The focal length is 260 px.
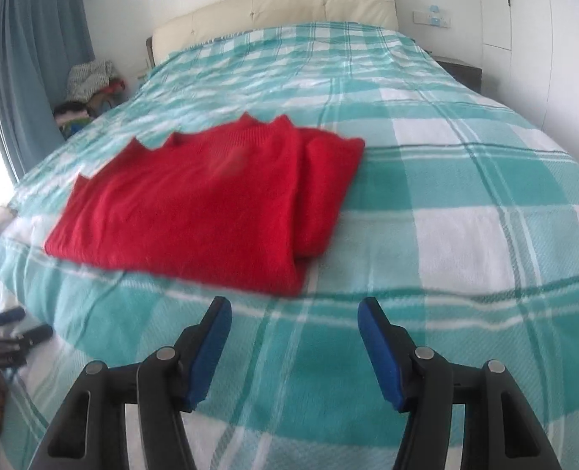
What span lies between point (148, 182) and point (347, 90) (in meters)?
0.38

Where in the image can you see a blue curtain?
(31,72)

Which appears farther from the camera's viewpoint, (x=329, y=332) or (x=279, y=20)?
(x=279, y=20)

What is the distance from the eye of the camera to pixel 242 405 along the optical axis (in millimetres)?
106

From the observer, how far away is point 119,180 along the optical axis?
31.9cm

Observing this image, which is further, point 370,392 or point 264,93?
point 264,93

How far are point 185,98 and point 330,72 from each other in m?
0.48

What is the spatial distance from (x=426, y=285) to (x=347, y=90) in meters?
0.42

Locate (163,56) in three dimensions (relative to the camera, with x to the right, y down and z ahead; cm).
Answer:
(-87.5, -123.6, 134.0)

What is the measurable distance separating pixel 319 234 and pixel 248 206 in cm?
6.8

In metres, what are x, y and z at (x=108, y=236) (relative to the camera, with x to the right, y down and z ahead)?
(-0.192, 0.001, 0.228)

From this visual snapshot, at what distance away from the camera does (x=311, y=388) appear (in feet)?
0.36

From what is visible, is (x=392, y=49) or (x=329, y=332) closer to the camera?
(x=329, y=332)

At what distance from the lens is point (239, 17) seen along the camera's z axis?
111.9 centimetres

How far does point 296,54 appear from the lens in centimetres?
97.9

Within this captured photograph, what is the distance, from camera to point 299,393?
109 millimetres

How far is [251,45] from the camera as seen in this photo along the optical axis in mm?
1079

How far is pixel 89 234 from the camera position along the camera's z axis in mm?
240

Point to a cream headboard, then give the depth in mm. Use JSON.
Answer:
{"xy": [273, 12], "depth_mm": 1079}
